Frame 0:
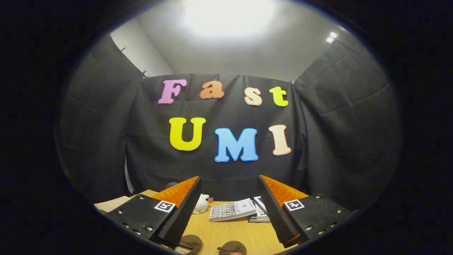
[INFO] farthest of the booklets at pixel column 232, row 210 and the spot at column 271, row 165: the spot at column 271, row 165
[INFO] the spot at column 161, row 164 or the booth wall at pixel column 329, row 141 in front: the booth wall at pixel column 329, row 141
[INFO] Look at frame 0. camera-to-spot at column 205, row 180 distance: 33.2in
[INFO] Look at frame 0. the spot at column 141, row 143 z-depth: 33.3in
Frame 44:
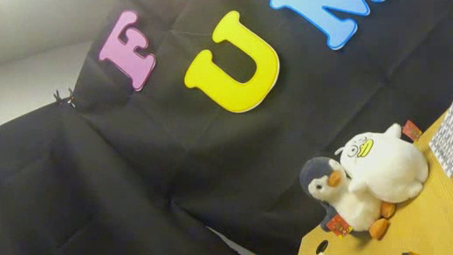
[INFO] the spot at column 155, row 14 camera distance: 42.1in
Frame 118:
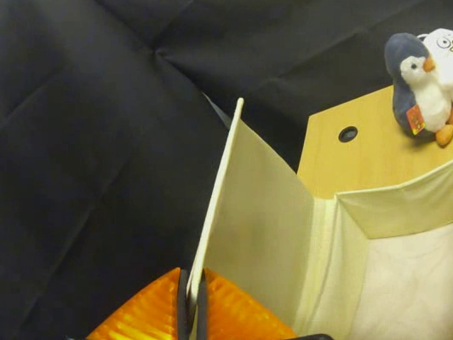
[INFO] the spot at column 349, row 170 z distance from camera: 23.9in
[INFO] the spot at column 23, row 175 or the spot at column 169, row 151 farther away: the spot at column 169, row 151
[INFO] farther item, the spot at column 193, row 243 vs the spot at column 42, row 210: the spot at column 193, row 243
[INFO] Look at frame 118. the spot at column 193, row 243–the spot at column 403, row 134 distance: 26.9in
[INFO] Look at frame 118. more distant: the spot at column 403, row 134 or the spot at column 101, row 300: the spot at column 101, row 300
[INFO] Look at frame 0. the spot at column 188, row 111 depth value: 39.5in
